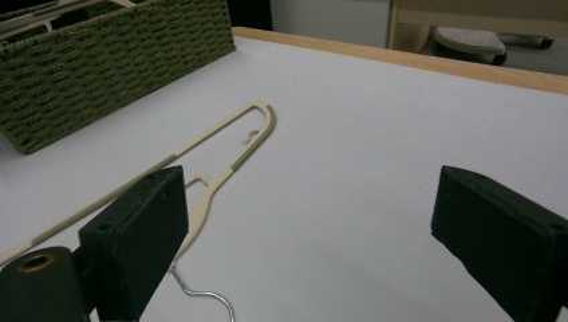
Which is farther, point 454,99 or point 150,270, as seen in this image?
point 454,99

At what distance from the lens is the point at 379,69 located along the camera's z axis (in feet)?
1.407

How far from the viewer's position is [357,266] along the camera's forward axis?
0.680 feet

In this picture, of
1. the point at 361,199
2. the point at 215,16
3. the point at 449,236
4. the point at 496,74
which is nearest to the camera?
the point at 449,236

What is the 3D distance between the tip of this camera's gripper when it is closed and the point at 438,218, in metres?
0.048

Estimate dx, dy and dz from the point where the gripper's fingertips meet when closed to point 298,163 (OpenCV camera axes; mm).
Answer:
(6, -4, 184)

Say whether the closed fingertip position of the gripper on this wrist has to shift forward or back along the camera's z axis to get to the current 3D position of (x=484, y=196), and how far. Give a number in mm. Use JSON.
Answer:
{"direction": "back", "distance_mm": 33}

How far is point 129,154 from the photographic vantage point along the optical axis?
344mm

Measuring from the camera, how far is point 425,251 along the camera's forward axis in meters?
0.209

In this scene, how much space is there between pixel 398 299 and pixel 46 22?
27.38 inches

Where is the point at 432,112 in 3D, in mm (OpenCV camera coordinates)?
(170, -56, 332)

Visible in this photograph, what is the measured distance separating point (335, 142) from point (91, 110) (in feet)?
1.118

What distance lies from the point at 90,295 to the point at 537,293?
99mm

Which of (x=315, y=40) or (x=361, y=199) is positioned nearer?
(x=361, y=199)

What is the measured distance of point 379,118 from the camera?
13.23 inches

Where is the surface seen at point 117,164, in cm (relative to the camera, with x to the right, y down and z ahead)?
(-19.1, 0.4, 33.4)

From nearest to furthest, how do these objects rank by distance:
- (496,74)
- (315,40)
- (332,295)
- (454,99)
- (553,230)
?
(553,230) → (332,295) → (454,99) → (496,74) → (315,40)

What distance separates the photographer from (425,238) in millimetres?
216

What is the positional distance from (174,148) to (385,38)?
1395 millimetres

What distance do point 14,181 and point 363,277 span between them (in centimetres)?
39.3

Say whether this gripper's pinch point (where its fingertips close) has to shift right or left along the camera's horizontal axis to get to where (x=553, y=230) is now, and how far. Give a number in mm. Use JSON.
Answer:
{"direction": "right", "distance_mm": 50}

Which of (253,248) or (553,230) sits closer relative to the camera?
(553,230)

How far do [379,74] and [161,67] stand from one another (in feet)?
1.099

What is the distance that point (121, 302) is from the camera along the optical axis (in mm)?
64

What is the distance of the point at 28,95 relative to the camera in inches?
13.76

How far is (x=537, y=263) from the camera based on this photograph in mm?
65

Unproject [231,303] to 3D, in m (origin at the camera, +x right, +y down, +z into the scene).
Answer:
(-0.036, 0.098, 0.199)
